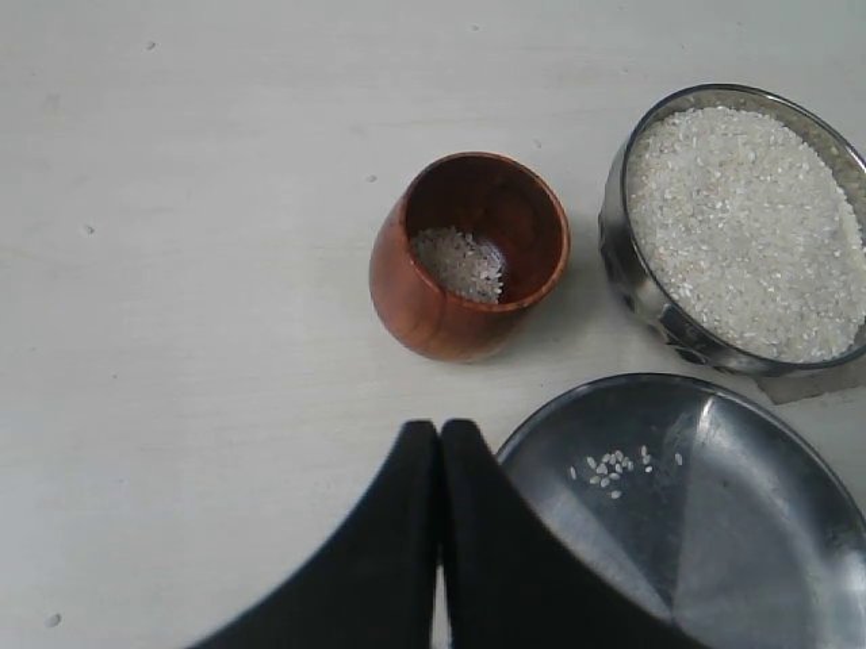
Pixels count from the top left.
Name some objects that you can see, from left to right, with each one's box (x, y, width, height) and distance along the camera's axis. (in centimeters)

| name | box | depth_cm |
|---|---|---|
| brown wooden cup | [369, 153, 201, 208] | 28.0 |
| white rice | [410, 227, 93, 77] | 29.9 |
| metal bowl | [498, 375, 368, 274] | 30.5 |
| metal bowl | [599, 84, 267, 292] | 28.0 |
| white rice | [628, 108, 238, 254] | 30.1 |

